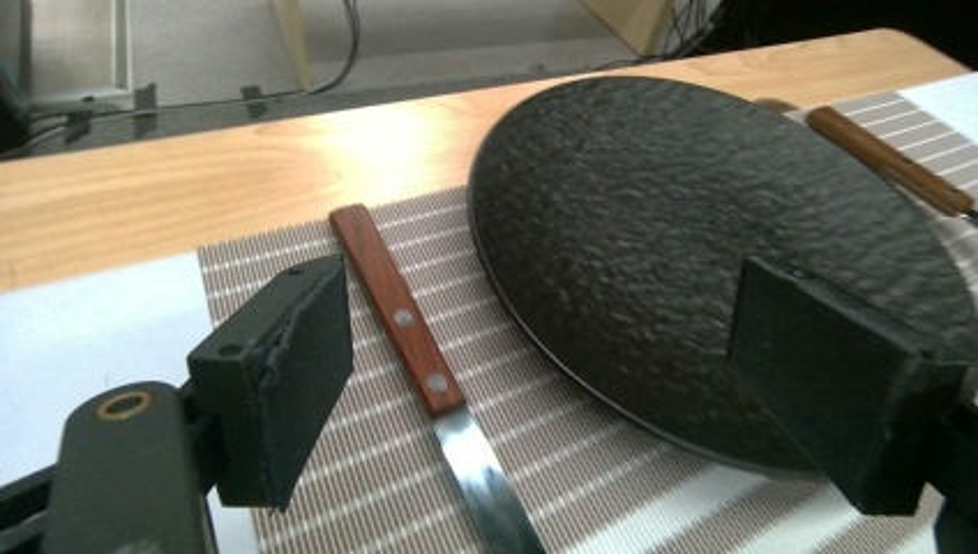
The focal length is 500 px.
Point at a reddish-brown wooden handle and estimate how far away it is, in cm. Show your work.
Position in the image: (358, 236)
Edge pixels: (380, 317), (414, 300)
Size in the image = √((414 - 380)² + (317 - 300)²) = 38 px
Physical size ≈ 1.4 cm
Depth = focal length × physical size / size in the image = 500 × 1.4 / 38 = 18.4 cm
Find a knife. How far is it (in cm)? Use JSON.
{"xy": [497, 511], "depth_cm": 14.8}
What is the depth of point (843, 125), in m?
0.295
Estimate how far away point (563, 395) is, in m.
0.177
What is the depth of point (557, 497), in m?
0.156
